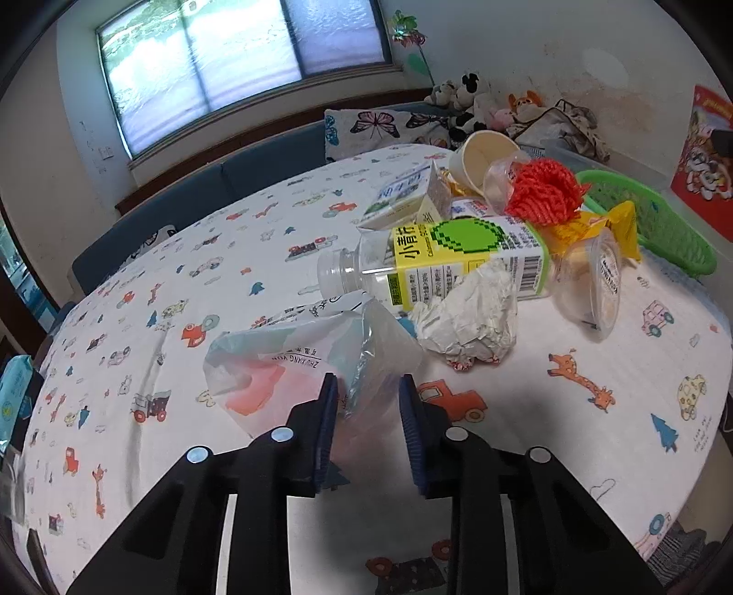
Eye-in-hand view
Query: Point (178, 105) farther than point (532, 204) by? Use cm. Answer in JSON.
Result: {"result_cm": 105.0}
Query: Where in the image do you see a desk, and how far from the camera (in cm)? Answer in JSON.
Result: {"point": [596, 412], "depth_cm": 10.9}
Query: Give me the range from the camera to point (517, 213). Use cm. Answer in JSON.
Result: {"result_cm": 17.2}
